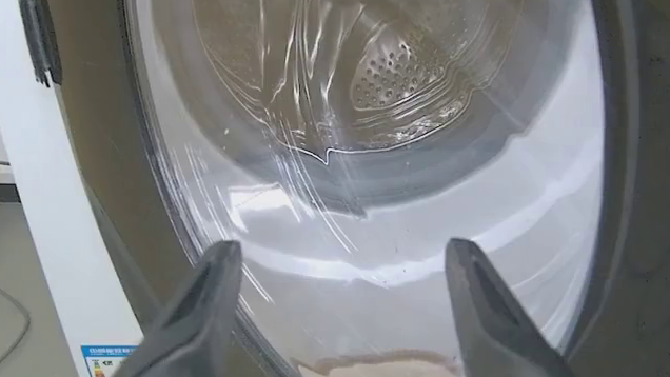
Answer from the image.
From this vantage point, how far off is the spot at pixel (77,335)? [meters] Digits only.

0.548

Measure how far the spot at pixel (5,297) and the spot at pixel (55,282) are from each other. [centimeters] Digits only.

42.0

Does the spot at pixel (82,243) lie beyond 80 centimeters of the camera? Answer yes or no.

No.

